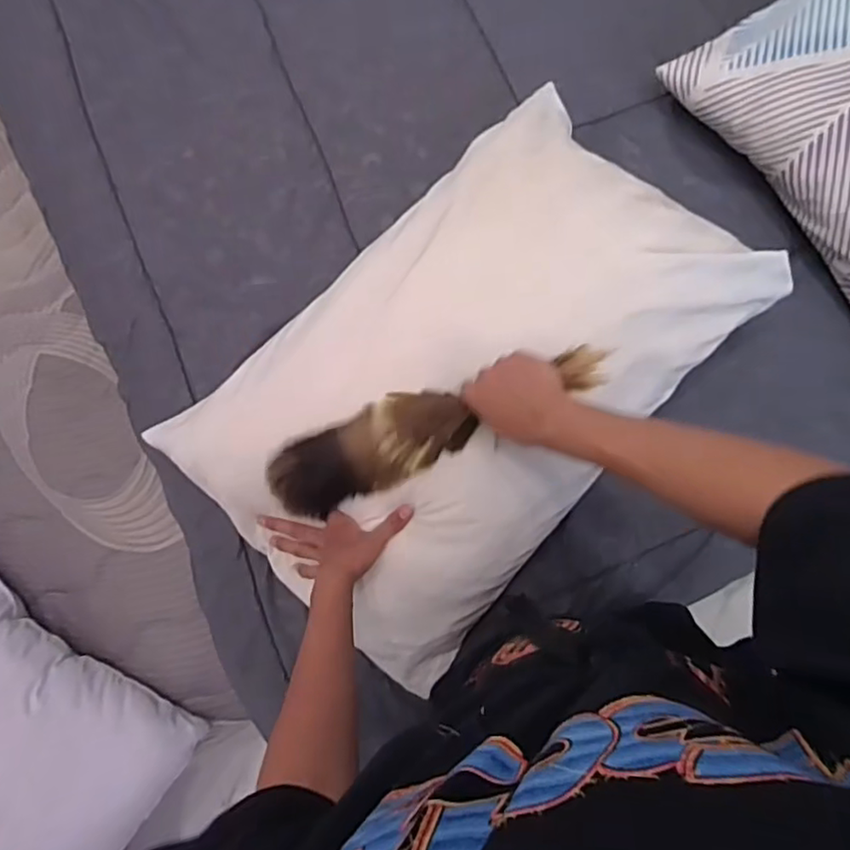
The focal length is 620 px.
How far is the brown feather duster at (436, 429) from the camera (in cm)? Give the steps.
Opposite edges: (278, 501), (588, 347)
Actual size ≈ 35.1 cm
Size in the image = √((588 − 278)² + (501 − 347)²) = 346 px
Depth = focal length × actual size ÷ size in the image = 620 × 35.1 ÷ 346 = 62.9 cm
